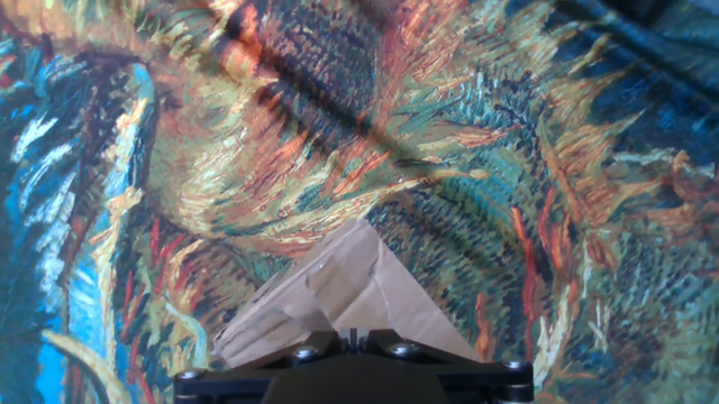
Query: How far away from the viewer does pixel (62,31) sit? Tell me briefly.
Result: Close to 41.2 centimetres.
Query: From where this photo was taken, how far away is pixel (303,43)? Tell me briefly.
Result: Roughly 43.0 centimetres from the viewpoint.
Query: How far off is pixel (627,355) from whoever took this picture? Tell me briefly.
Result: Maybe 44.9 centimetres.
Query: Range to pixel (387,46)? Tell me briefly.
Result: I'd say 43.0 centimetres.
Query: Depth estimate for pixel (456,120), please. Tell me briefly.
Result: I'd estimate 43.9 centimetres.
